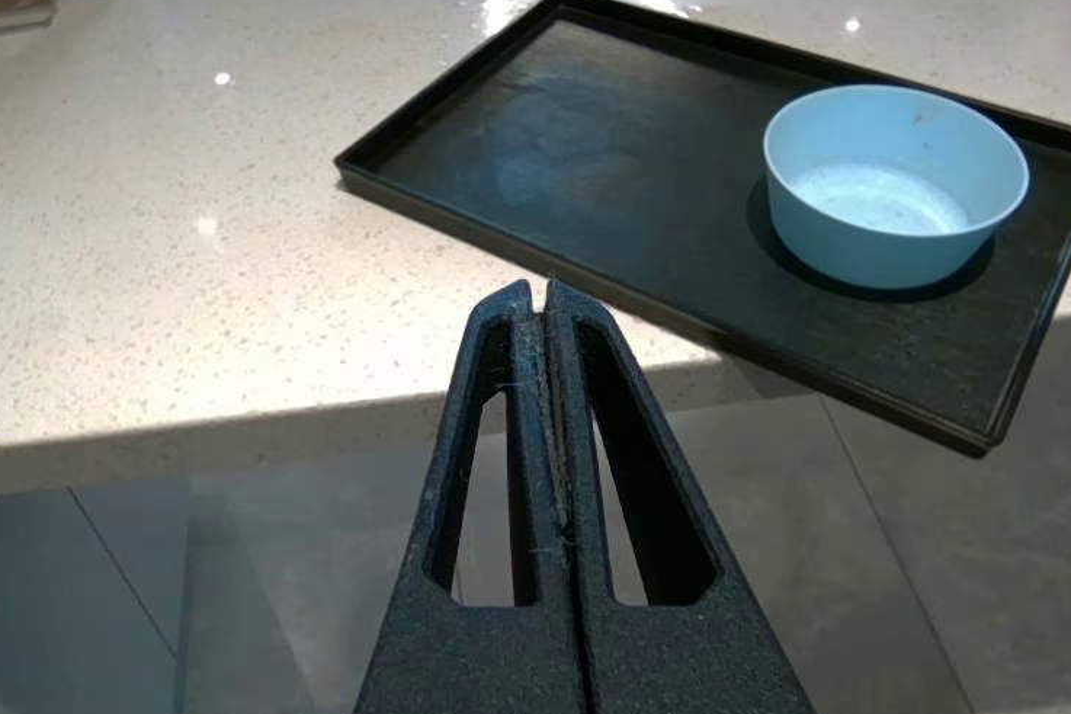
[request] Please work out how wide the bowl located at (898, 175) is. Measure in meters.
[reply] about 0.120 meters
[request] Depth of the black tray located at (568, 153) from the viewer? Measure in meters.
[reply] about 0.548 meters
